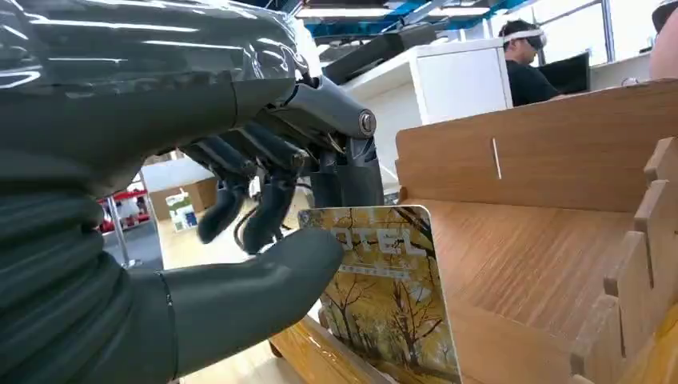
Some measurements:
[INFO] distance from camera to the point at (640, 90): 148 mm
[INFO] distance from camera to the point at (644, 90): 147 mm
